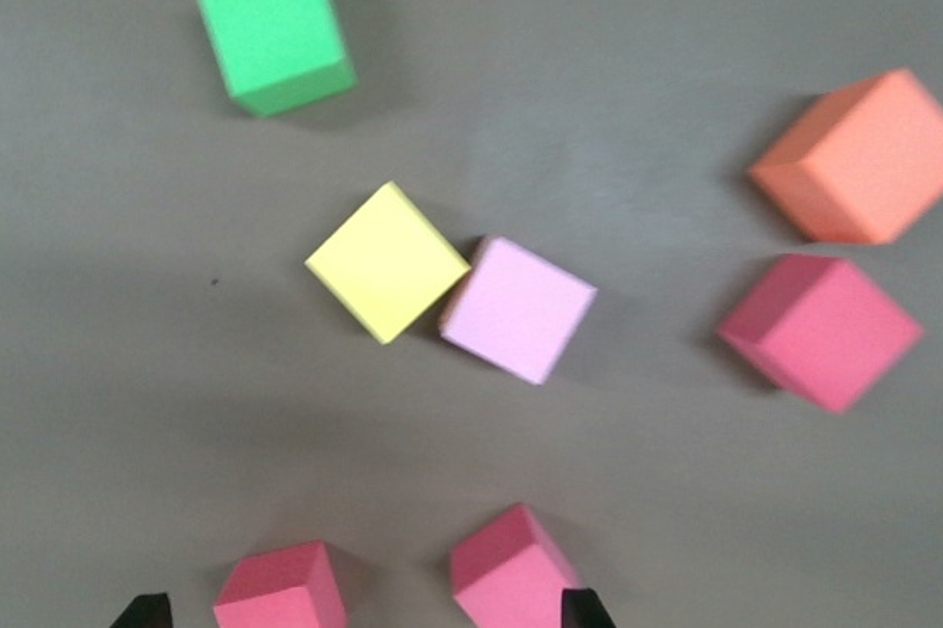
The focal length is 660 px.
**Question:** If a person described the pink cube located at (x=817, y=325) as being to the left of the yellow block located at (x=385, y=262) here, did they make an error? Answer in JSON.
**Answer:** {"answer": "yes"}

**Question:** To list the pink cube located at (x=817, y=325) after the pink block located at (x=280, y=611) when naming things across the image from one edge to the other, which edge, left or right, do you begin at? Answer in JSON.
**Answer:** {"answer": "left"}

**Question:** On a centred gripper, which side is a bumper pad against the green block located at (x=264, y=2) least needed, right or left? Answer in JSON.
**Answer:** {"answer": "right"}

